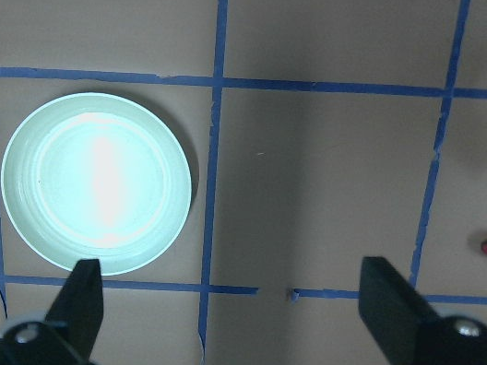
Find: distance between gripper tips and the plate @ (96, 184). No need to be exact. ~33 cm
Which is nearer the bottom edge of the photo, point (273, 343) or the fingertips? point (273, 343)
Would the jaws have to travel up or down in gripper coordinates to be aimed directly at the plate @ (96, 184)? down
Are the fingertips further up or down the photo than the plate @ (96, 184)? down
